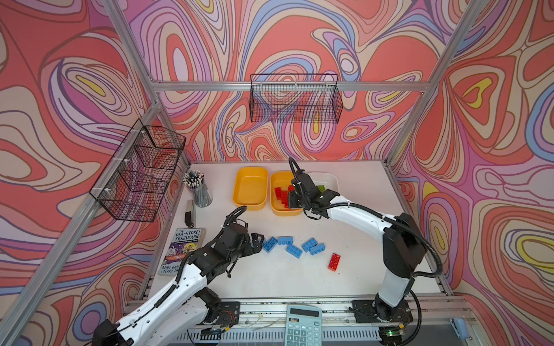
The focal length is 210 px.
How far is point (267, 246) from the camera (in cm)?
89.2
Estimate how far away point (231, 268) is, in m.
0.681
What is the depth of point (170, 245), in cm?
89.2
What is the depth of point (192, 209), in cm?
100.7
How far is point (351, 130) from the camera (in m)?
1.136
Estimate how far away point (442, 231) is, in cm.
87.0
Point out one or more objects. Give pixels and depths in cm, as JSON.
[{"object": "teal desk calculator", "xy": [303, 322], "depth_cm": 70.8}, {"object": "cup of pencils", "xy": [194, 181], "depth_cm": 91.5}]
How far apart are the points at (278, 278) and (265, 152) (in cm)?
70.0
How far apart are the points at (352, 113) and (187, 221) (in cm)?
93.4
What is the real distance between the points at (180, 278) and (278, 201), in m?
0.614
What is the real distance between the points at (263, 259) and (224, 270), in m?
0.326
